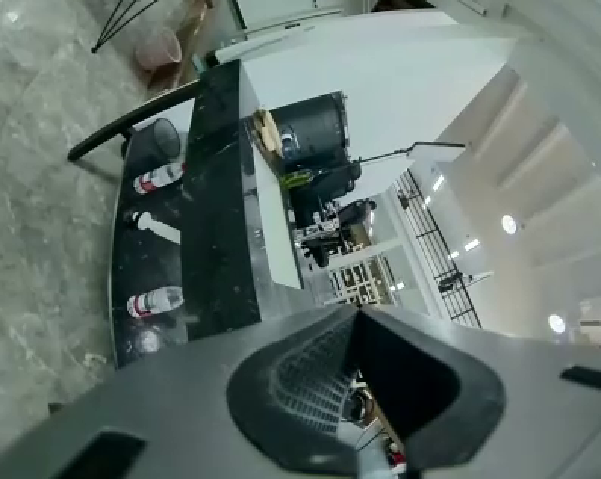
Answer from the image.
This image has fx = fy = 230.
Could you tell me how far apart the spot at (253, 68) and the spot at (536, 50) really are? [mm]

2057 mm.

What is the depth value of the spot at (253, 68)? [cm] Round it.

109 cm.

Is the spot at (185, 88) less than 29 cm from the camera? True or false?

False.

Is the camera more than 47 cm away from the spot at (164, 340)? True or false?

True.

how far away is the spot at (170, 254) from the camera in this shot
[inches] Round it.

30 in.

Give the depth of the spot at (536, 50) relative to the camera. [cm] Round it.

71 cm.

